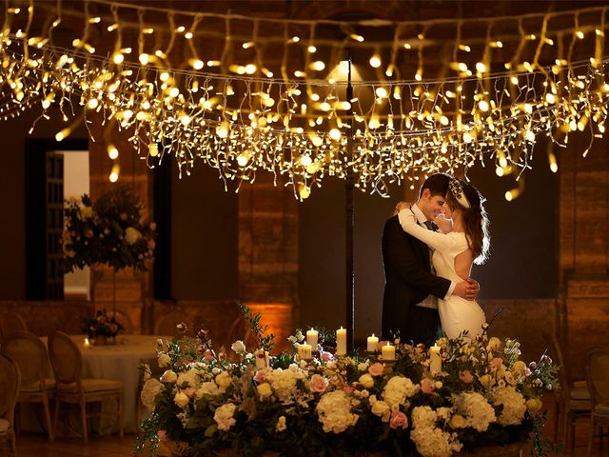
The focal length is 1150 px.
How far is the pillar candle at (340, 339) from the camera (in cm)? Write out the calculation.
Endpoints: (341, 326), (341, 355)
Real size: about 13.6 cm
Size in pixels = 355 - 326 = 29 px
Distance = focal length * real size / size in pixels = 1150 * 13.6 / 29 = 539.3 cm
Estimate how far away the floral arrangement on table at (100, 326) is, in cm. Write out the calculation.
Endpoints: (82, 328), (122, 328)
Real size: about 33.6 cm
Size in pixels = 122 - 82 = 40 px
Distance = focal length * real size / size in pixels = 1150 * 33.6 / 40 = 966.0 cm
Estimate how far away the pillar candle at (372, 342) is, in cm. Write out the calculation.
Endpoints: (373, 334), (372, 352)
Real size: about 8.6 cm
Size in pixels = sqrt((373 - 372)^2 + (352 - 334)^2) = 18 px
Distance = focal length * real size / size in pixels = 1150 * 8.6 / 18 = 549.4 cm
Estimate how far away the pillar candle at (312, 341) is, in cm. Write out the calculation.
Endpoints: (312, 328), (312, 351)
Real size: about 10.8 cm
Size in pixels = 351 - 328 = 23 px
Distance = focal length * real size / size in pixels = 1150 * 10.8 / 23 = 540.0 cm
